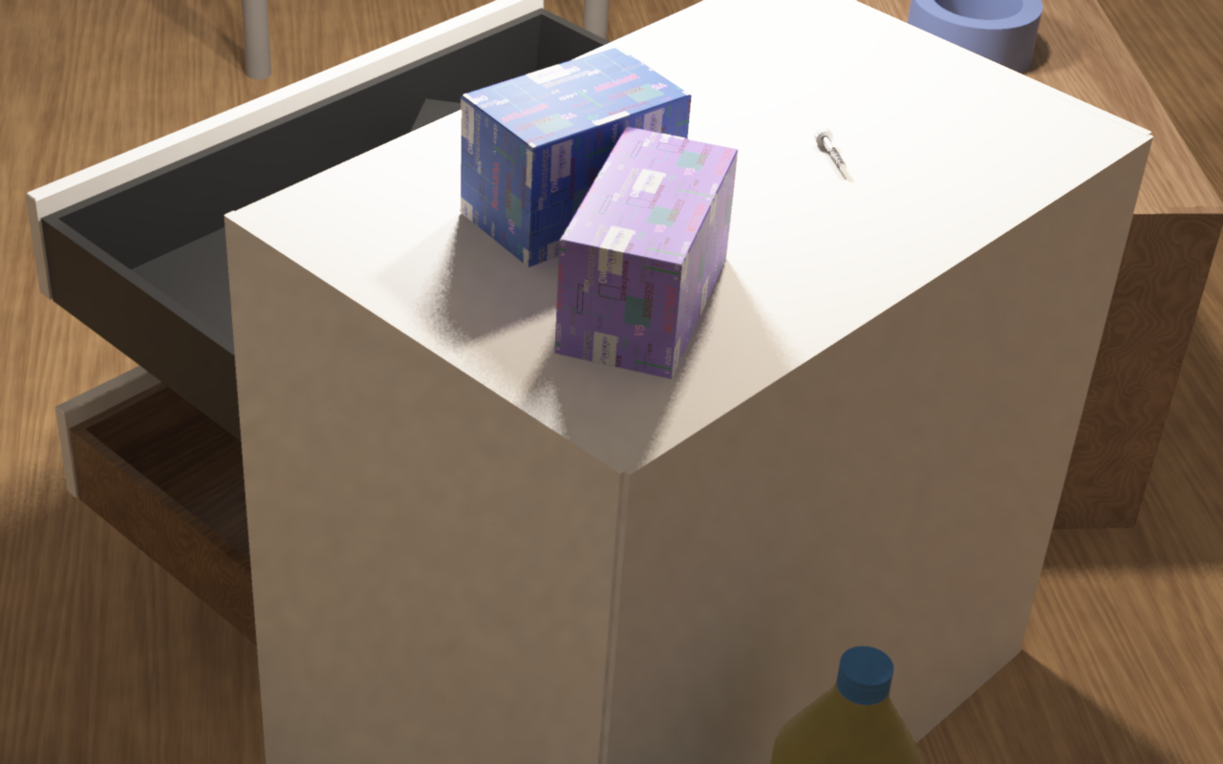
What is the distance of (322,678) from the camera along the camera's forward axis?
4.218ft

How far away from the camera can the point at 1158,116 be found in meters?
1.587

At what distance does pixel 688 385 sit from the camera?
1022mm

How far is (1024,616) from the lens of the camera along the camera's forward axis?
4.949 ft

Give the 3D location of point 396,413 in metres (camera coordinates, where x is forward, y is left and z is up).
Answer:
(1.083, 0.118, -0.018)

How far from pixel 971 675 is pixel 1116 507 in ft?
0.843

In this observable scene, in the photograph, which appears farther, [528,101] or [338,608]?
[338,608]

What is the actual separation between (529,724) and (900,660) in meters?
0.337

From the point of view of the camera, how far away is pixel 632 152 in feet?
3.491

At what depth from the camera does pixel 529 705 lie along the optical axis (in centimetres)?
111.4

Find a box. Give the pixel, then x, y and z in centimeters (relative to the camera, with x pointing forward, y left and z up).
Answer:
(555, 143), at (106.0, 3.0, 12.9)

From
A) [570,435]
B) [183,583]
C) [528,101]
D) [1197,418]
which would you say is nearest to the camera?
[570,435]

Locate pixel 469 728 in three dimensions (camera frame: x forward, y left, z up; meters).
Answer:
(1.175, 0.085, -0.207)

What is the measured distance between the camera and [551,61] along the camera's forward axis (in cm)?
161.0

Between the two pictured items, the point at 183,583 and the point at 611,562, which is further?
the point at 183,583

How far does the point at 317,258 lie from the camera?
3.592 ft

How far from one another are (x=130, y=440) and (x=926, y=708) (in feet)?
2.049

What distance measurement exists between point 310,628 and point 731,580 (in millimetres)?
315
